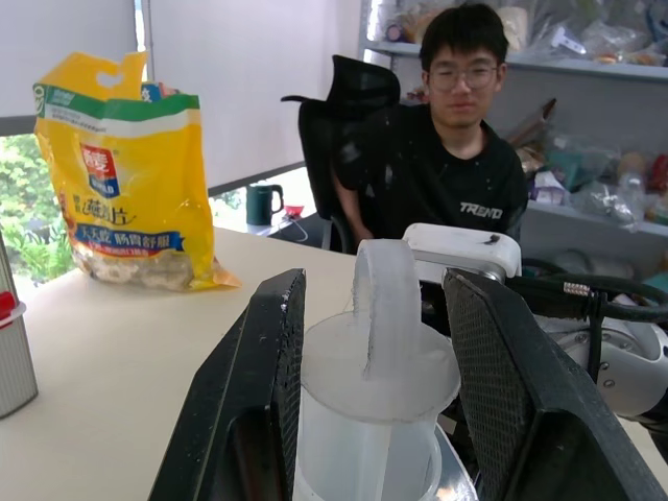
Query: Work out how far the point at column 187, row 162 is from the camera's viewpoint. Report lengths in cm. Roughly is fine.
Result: 49 cm
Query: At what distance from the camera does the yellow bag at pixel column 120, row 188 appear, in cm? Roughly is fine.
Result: 46 cm
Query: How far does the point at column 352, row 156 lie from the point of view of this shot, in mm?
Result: 1055 mm
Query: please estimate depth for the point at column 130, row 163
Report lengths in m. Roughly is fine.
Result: 0.45 m
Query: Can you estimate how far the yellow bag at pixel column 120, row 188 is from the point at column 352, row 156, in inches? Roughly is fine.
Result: 27 in
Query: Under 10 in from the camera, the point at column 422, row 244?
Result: Yep
